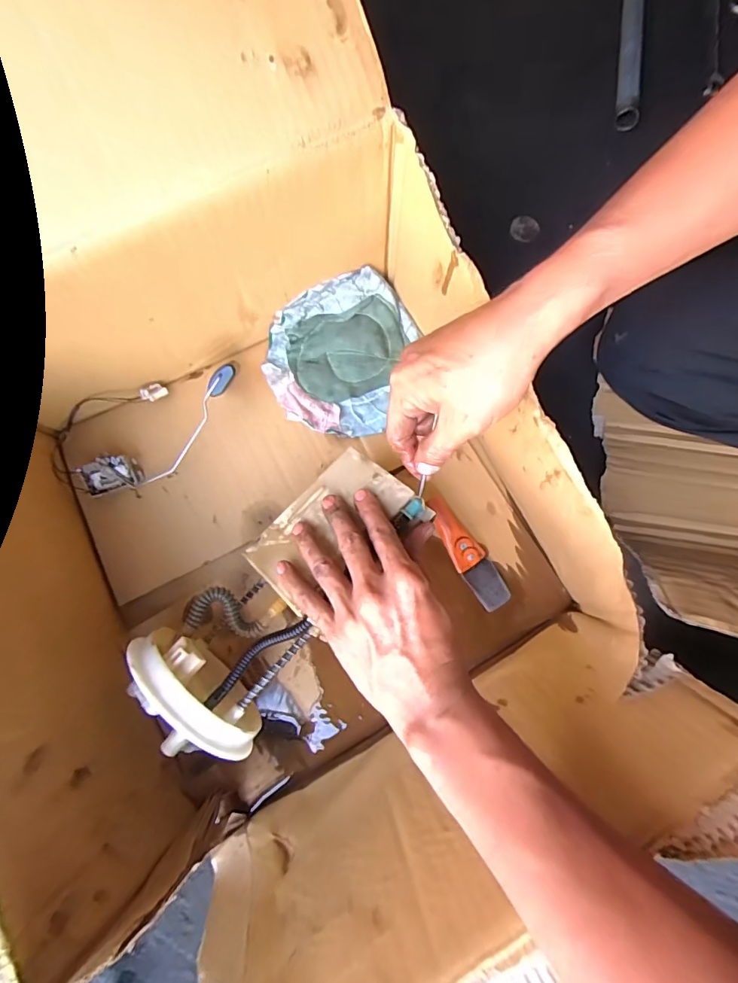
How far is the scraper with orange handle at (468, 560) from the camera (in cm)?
45.2
